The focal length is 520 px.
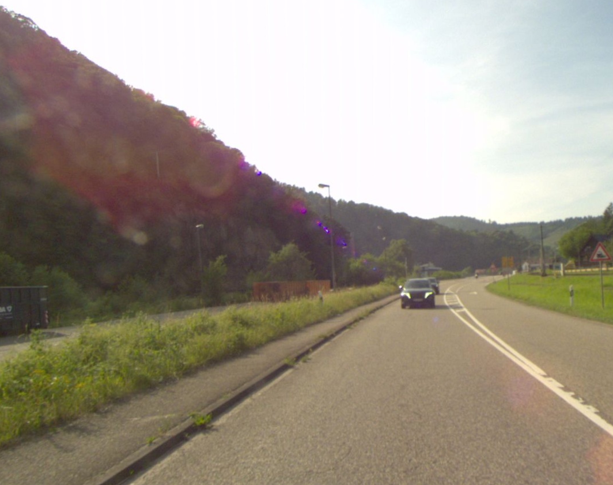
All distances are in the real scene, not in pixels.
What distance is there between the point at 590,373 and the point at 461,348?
4.19 m

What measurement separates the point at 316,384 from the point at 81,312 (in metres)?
40.9

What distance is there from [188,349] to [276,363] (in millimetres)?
1681

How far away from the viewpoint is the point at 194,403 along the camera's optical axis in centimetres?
733

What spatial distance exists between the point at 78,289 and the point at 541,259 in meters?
59.1

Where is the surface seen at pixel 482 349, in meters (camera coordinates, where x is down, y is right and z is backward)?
(2.52, 4.28, -11.79)

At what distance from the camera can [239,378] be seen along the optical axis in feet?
29.8

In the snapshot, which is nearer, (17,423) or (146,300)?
(17,423)

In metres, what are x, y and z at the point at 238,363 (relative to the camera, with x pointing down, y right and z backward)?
(2.44, -1.22, -10.74)

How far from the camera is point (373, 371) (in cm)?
947

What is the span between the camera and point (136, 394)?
7.70m

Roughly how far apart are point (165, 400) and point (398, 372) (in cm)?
392

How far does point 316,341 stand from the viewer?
13711 millimetres

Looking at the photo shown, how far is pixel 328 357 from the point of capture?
1164 centimetres

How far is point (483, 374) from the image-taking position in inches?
342

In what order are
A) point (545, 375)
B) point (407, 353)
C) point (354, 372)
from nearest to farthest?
point (545, 375) → point (354, 372) → point (407, 353)

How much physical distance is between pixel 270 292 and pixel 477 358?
162 feet

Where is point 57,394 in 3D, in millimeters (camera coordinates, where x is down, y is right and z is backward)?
(1692, -2641, -6245)

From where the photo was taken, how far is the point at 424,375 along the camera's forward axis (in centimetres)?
895

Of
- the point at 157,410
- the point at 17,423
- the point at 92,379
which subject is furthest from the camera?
the point at 92,379

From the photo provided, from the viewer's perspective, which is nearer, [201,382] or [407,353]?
[201,382]

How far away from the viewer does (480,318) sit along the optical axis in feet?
67.2
